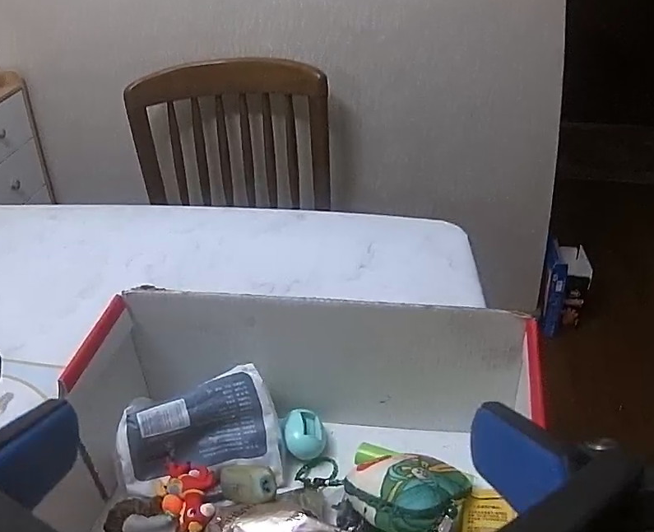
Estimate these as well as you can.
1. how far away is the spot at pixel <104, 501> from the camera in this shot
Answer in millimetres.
About 380mm
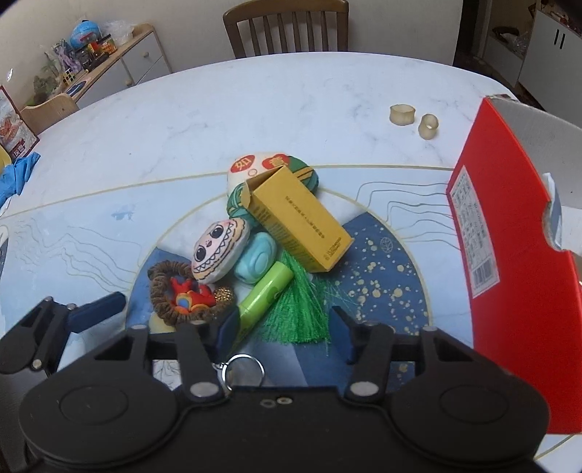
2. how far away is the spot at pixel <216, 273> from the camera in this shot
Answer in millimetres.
About 180mm
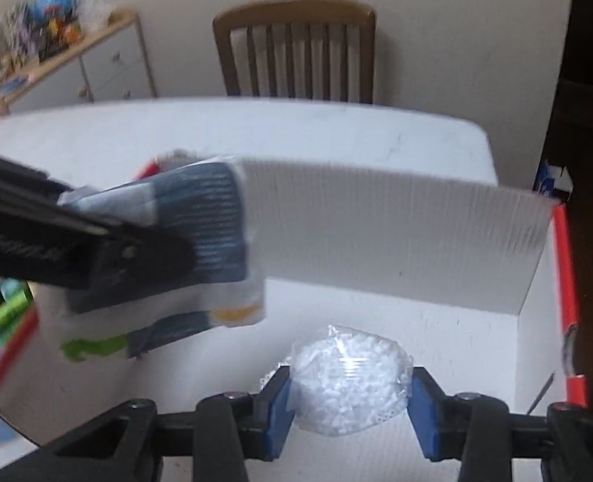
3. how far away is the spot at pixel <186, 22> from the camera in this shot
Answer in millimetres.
About 1254mm
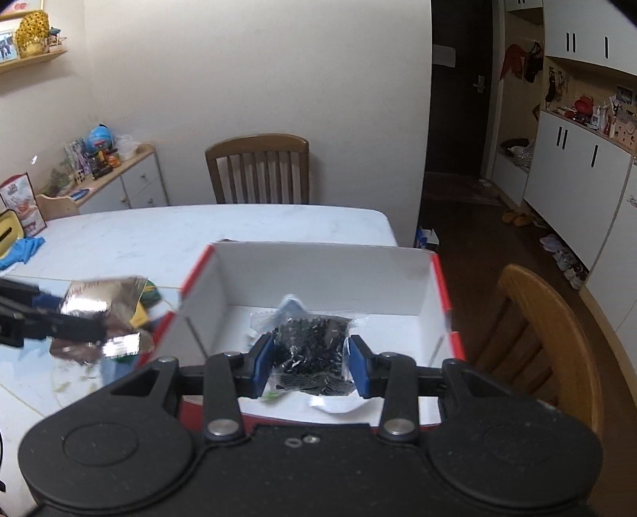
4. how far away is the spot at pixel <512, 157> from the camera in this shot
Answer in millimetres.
About 2221mm
